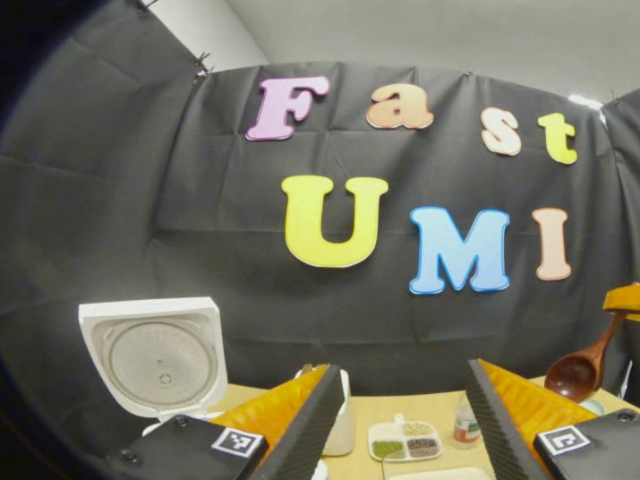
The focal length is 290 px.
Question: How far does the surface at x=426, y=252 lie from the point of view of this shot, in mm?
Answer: 930 mm

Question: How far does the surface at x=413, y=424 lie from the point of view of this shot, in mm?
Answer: 599 mm

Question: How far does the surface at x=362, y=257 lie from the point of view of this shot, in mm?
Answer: 963 mm

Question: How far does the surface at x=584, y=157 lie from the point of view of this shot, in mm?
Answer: 790 mm

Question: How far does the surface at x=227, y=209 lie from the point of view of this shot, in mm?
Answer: 1020 mm

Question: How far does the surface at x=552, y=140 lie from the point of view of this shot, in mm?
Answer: 850 mm

